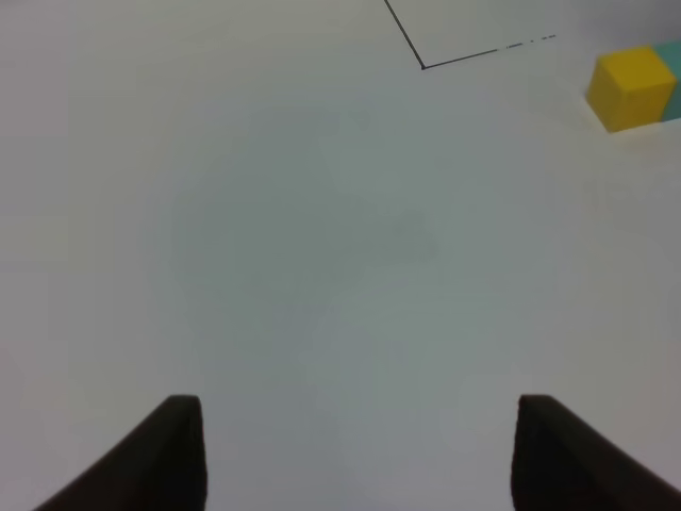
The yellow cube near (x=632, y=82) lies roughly 418 millimeters from the fingertips.
